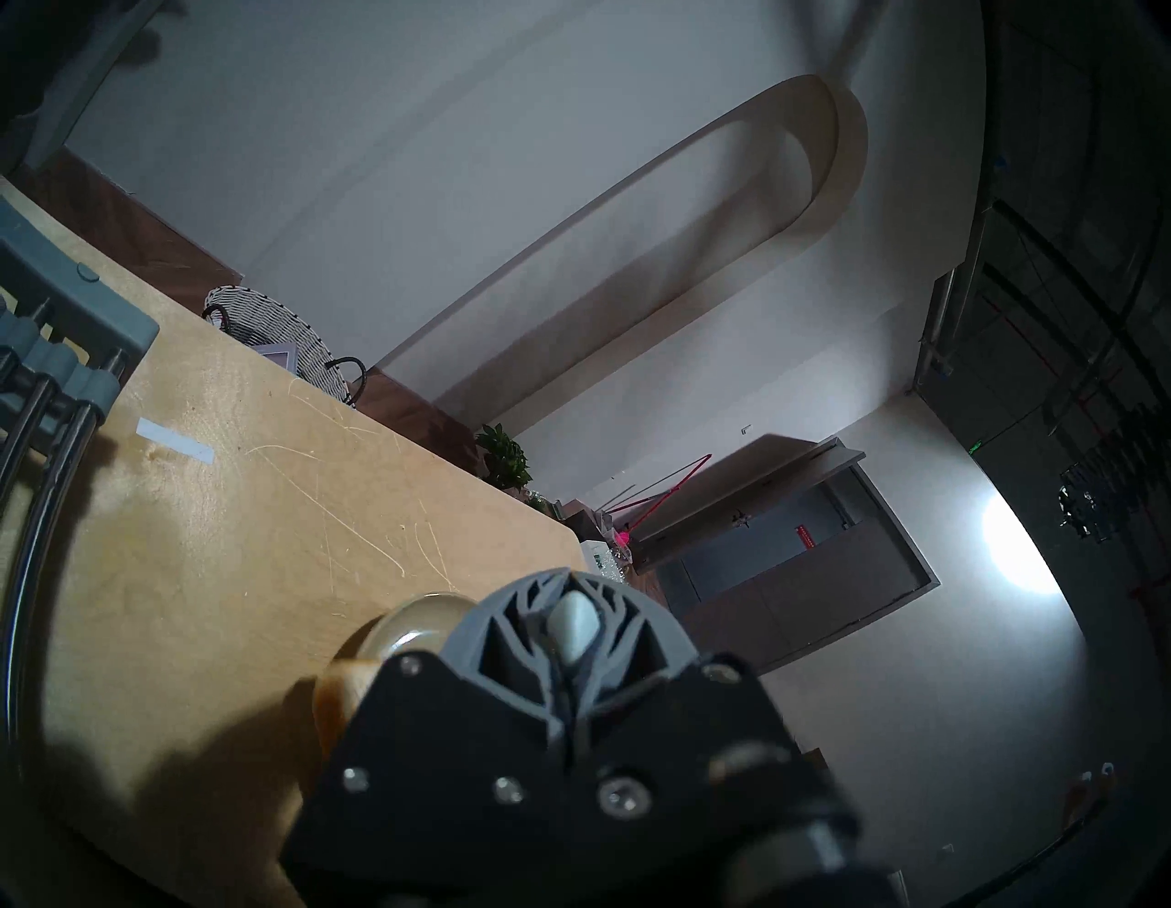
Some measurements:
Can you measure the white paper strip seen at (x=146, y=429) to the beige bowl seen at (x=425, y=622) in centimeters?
19.7 centimeters
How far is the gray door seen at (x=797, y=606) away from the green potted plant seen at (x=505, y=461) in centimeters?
308.1 centimeters
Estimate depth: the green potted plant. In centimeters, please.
197.3 centimeters
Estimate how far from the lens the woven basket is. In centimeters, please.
96.9 centimeters
